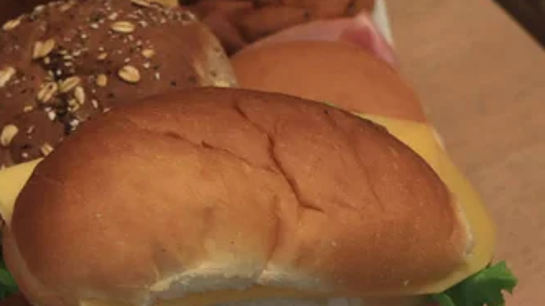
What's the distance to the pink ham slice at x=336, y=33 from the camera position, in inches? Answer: 23.2
